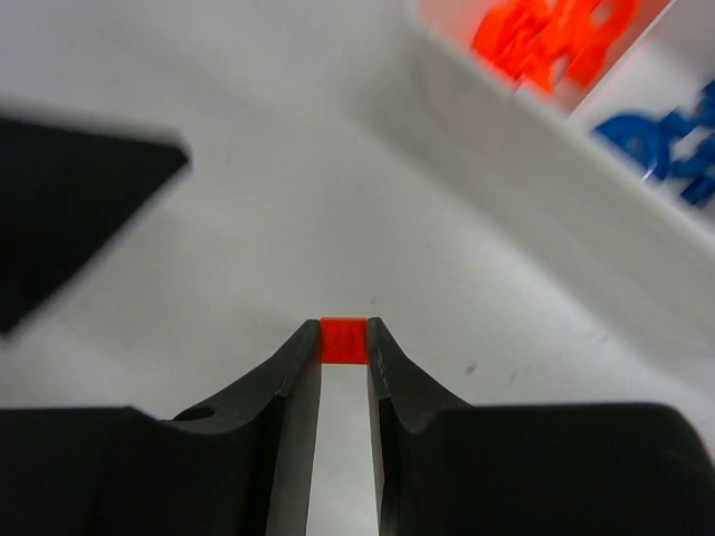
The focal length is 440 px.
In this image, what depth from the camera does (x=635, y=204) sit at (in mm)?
174

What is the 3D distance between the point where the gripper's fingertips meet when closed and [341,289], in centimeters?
12.9

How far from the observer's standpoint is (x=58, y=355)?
296mm

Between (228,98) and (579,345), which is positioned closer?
(579,345)

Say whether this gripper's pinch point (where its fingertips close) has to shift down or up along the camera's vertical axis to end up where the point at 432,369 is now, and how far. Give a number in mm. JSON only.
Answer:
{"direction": "down", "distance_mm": 40}

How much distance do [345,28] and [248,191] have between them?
0.419ft

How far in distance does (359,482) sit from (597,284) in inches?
7.27

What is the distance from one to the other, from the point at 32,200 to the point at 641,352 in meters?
0.295

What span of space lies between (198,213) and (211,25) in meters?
0.135

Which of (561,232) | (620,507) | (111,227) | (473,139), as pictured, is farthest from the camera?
(561,232)

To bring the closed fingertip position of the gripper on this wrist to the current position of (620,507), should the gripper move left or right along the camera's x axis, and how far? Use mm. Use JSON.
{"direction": "right", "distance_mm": 23}

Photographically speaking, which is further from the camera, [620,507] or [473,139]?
[473,139]

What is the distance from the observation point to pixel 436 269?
272mm

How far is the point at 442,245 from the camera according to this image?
0.273 m

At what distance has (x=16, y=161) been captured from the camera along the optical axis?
127 mm

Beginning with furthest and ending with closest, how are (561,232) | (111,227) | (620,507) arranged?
1. (561,232)
2. (111,227)
3. (620,507)

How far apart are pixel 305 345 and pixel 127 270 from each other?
23.1 centimetres

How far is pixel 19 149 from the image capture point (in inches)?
5.00

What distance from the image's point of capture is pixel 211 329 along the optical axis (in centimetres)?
28.5

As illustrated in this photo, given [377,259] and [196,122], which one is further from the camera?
[196,122]

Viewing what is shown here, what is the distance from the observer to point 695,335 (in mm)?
250

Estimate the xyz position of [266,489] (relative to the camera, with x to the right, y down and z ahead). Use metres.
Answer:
(-0.013, 0.031, 0.062)

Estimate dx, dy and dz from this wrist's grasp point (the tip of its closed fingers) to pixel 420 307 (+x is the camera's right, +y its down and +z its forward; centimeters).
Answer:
(4.2, 0.3, 12.1)

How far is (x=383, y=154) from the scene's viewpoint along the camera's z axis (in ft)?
0.928

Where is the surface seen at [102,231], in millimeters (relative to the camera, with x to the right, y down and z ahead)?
(-85, -13, 144)

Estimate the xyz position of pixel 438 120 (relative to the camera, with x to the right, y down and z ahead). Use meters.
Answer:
(0.046, -0.089, 0.261)

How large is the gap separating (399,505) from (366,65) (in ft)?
0.935
